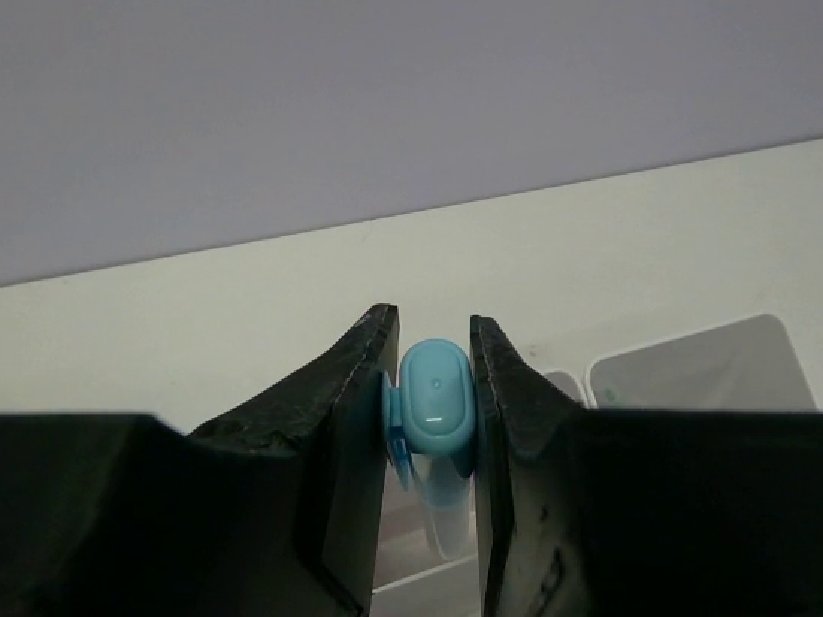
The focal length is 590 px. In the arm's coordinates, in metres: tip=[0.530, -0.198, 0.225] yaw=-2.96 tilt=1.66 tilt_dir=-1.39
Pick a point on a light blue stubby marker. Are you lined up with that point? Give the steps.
Light blue stubby marker: at (435, 408)
Going straight down, the gripper lands at: (415, 572)
Gap right in the image ≈ 0.001 m
Gap up in the image ≈ -0.039 m, ignoring height (the point only appears above the landing spot because of the viewpoint)
Image right, in the arm's axes = (cos(yaw), sin(yaw)) = (cos(-2.96), sin(-2.96)) = (-0.984, -0.181)
Image up, in the arm's axes = (-sin(yaw), cos(yaw)) = (0.181, -0.984)
Move = gap right × image right + gap up × image up = 0.001 × (-0.984, -0.181) + (-0.039) × (0.181, -0.984) = (-0.008, 0.038) m
New position = tip + move = (0.530, -0.198) + (-0.008, 0.038) = (0.522, -0.160) m
Distance to move = √((-0.008)² + 0.038²) = 0.039 m
Lined up (within 0.02 m)? 0.039 ≥ 0.02, so no
